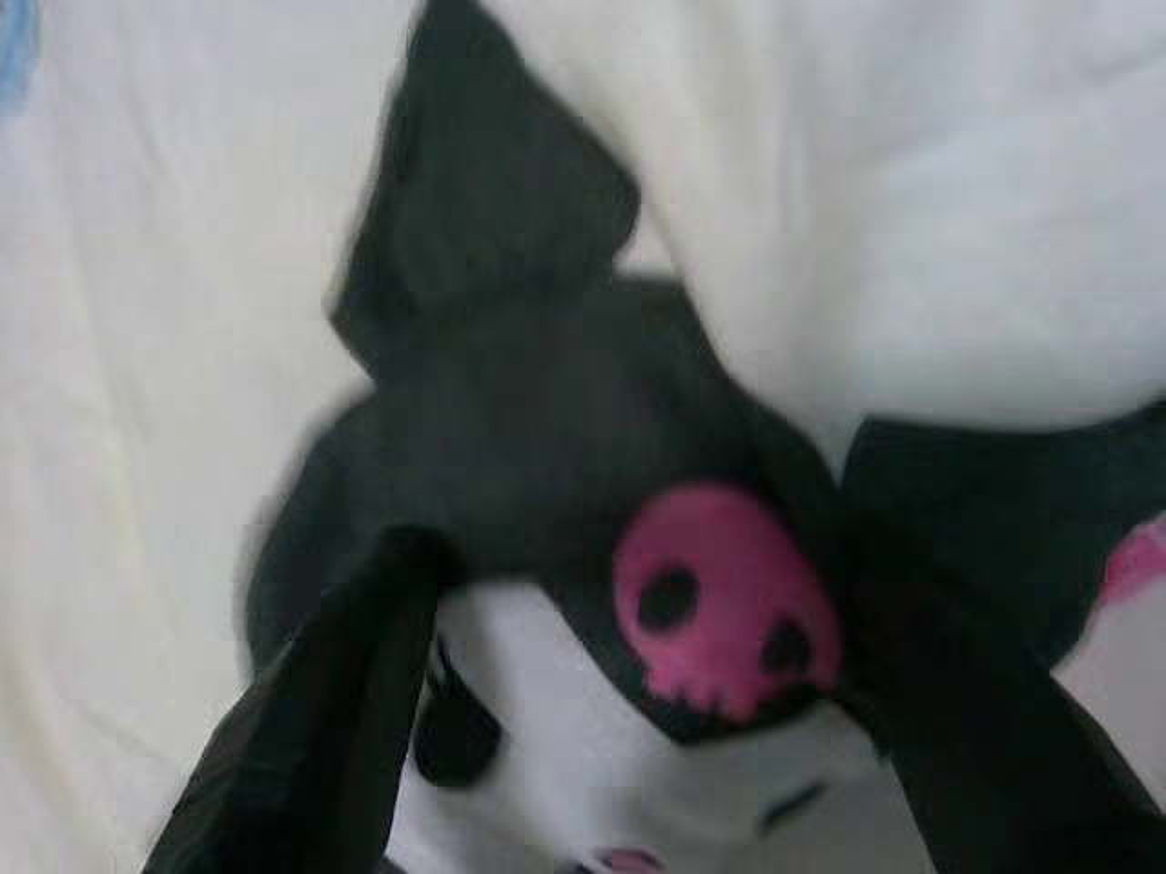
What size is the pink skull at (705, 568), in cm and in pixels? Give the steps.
Physical span ≈ 2.9 cm
Edges: (672, 489), (762, 704)
Span in the image = √((762 − 672)² + (704 − 489)²) = 233 px
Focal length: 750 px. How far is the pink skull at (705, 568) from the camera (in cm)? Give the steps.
Depth = focal length × physical span ÷ span in the image = 750 × 2.9 ÷ 233 = 9.3 cm
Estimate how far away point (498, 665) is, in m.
0.103
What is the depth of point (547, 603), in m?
0.099
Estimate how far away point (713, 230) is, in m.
0.095
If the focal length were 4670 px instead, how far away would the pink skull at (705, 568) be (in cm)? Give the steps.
Depth = focal length × physical span ÷ span in the image = 4670 × 2.9 ÷ 233 = 58.1 cm
